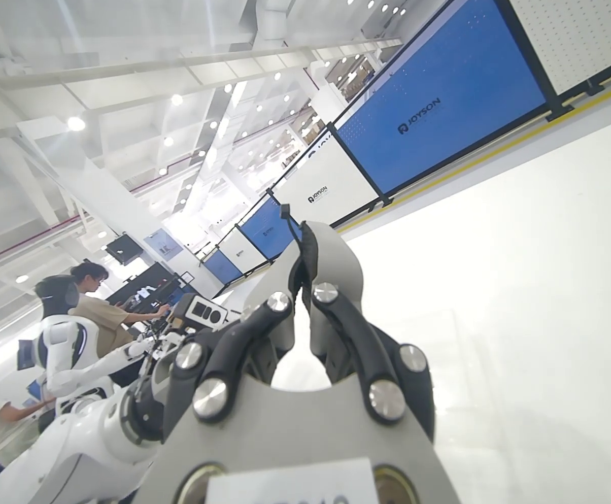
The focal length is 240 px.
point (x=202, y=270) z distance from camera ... 5.0 meters
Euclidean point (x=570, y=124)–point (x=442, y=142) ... 0.8 meters
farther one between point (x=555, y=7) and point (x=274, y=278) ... point (x=555, y=7)
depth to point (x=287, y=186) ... 3.0 meters
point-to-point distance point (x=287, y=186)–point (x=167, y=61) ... 4.9 meters
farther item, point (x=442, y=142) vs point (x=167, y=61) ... point (x=167, y=61)
